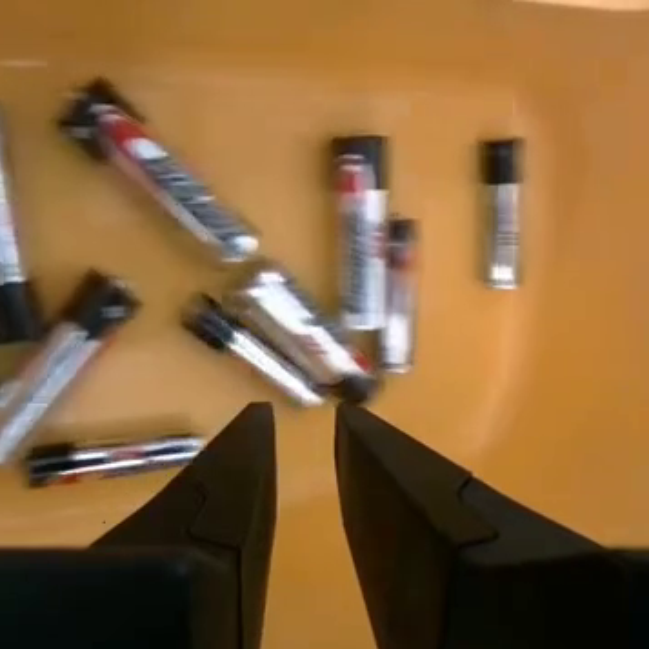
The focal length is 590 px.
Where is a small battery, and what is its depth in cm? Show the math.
Location: (499, 151)
Endpoints: (500, 140), (500, 288)
Size in the image = 288 - 140 = 148 px
Physical size ≈ 4.4 cm
Depth = focal length · physical size / size in the image = 590 · 4.4 / 148 = 17.5 cm
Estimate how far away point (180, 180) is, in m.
0.136
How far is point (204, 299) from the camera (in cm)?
15.1
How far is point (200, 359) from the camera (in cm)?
15.7
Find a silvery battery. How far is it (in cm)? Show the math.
Location: (357, 151)
Endpoints: (358, 137), (368, 330)
Size in the image = √((368 - 358)² + (330 - 137)²) = 193 px
Physical size ≈ 5.1 cm
Depth = focal length · physical size / size in the image = 590 · 5.1 / 193 = 15.6 cm
